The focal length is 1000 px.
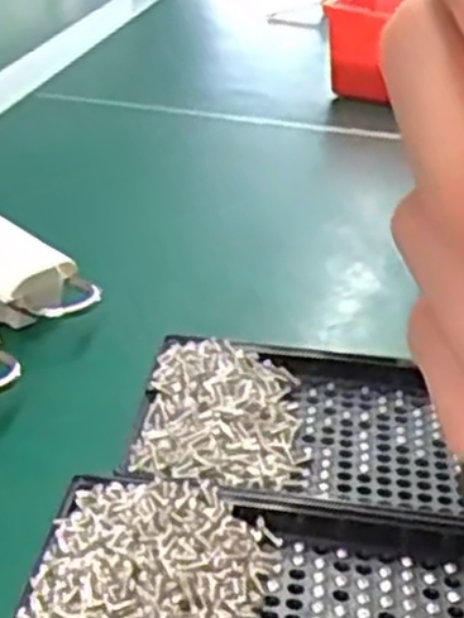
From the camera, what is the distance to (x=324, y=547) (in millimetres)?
274

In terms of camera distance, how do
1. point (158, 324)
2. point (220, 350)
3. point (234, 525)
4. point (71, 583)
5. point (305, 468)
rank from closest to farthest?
point (71, 583)
point (234, 525)
point (305, 468)
point (220, 350)
point (158, 324)

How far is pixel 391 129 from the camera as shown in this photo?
68.9 centimetres

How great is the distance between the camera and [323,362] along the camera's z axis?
361mm

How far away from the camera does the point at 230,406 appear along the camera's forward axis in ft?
1.041

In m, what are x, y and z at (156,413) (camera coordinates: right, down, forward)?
(-0.024, 0.033, 0.315)

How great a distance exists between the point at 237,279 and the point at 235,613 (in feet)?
1.633

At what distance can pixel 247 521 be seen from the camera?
276 millimetres

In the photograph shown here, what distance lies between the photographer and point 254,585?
0.255 m

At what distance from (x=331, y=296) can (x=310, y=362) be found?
0.403 metres

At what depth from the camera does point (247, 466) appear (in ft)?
0.970

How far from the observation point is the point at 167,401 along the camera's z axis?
0.320 m

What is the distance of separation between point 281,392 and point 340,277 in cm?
41.4

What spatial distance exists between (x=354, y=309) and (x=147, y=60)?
11.74 inches

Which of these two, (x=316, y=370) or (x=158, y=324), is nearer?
(x=316, y=370)

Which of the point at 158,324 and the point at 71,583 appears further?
the point at 158,324

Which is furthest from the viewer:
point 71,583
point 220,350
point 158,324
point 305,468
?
point 158,324

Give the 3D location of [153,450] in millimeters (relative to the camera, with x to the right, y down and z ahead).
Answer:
(-23, 42, 293)

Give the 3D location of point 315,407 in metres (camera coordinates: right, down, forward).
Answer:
(0.028, 0.033, 0.338)

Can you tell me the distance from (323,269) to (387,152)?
98 millimetres

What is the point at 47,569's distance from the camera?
24.2cm

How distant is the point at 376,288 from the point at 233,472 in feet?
1.587

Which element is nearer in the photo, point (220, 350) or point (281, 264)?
point (220, 350)
